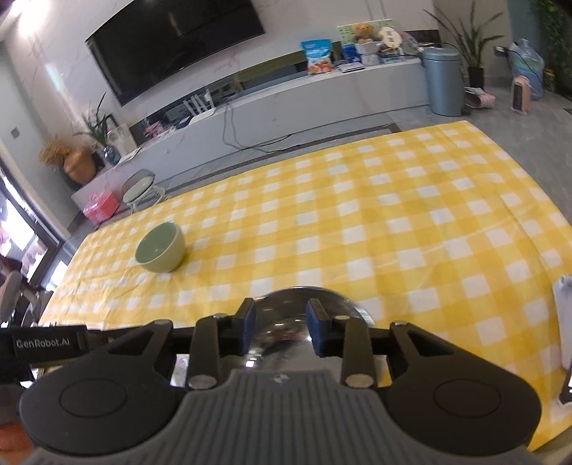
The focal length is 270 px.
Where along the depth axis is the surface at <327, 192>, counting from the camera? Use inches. 16.6
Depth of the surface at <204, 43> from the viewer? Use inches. 51.3
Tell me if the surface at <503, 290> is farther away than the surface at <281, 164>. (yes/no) No
